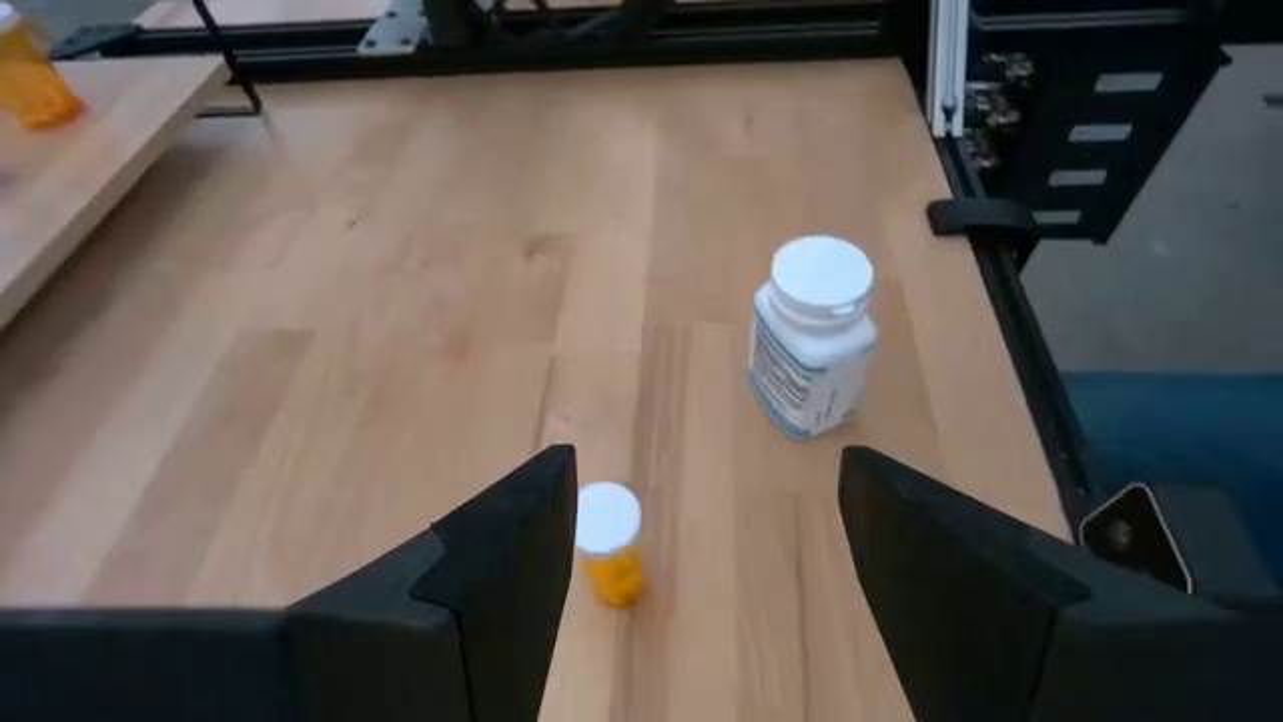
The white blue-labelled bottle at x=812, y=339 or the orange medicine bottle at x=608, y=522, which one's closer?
The orange medicine bottle.

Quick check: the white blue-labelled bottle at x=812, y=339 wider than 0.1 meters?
No.

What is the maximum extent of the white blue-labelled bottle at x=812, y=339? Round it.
Approximately 0.09 meters.

